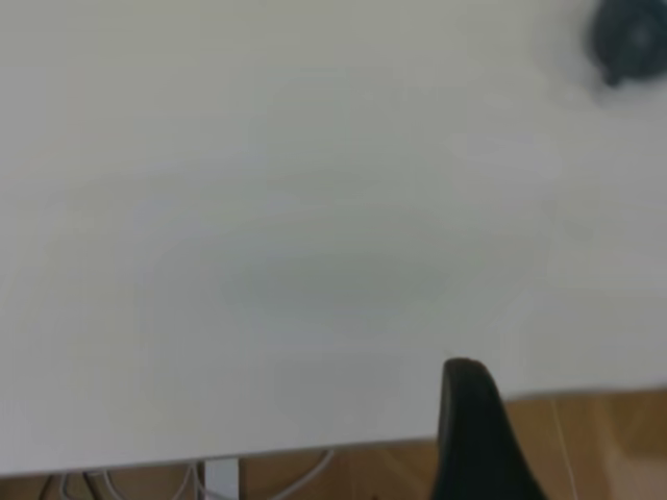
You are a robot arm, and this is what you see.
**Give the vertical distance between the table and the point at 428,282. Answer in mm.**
Its height is 0 mm.

